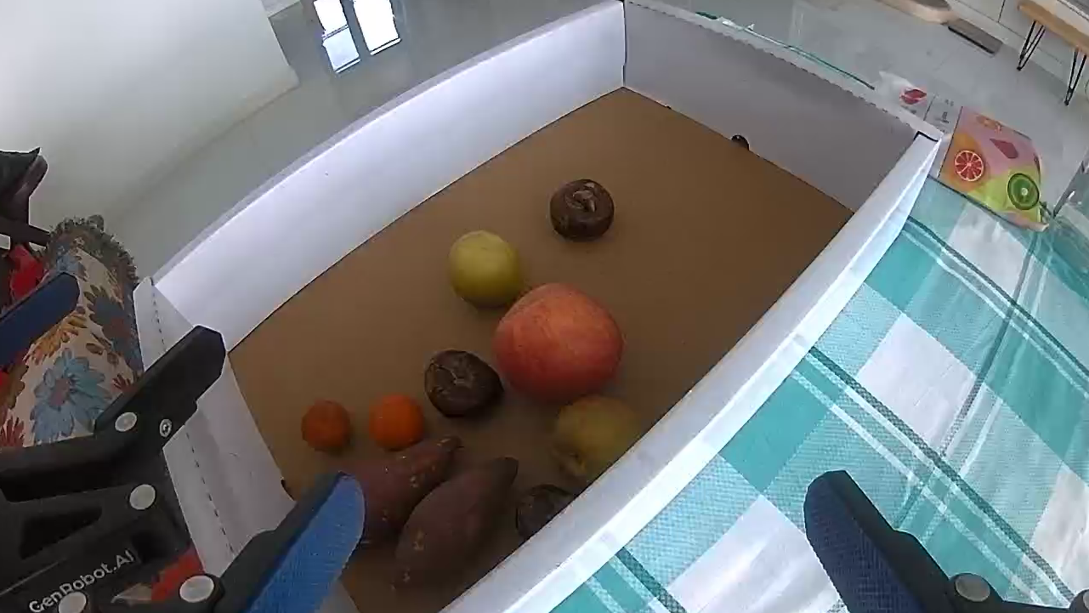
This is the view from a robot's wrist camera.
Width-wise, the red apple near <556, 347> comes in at six centimetres.
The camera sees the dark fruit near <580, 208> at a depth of thirty-six centimetres.
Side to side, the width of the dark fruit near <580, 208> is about five centimetres.
